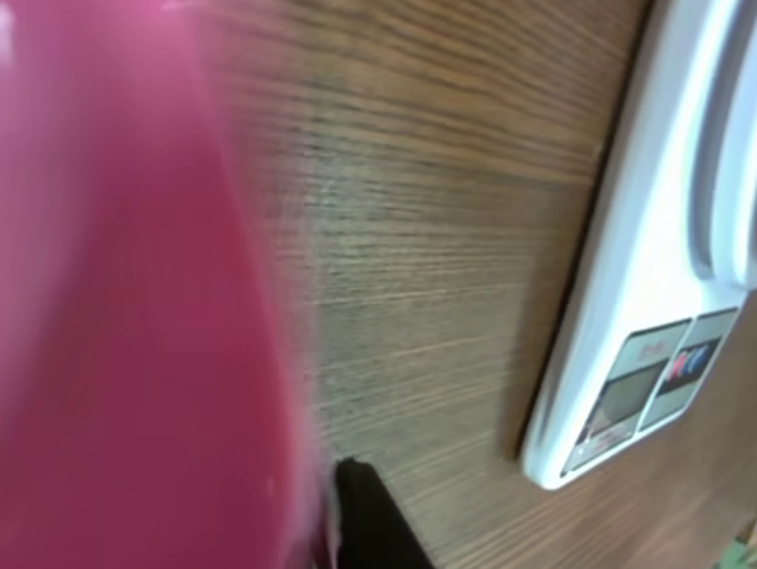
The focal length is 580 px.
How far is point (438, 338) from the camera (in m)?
0.15
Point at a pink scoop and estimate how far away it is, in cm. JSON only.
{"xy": [38, 448], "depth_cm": 8.2}
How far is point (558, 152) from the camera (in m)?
0.16
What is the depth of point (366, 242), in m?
0.12
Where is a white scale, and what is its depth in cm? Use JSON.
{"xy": [674, 265], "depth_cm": 18.3}
